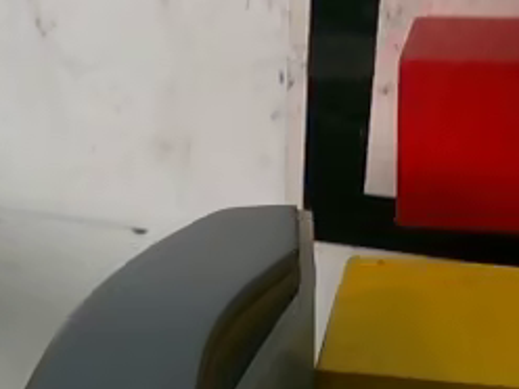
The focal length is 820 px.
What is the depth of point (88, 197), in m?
0.257
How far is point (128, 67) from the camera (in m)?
0.230
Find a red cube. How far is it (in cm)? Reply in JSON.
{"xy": [494, 88], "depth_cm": 17.3}
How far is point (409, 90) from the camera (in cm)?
17.6
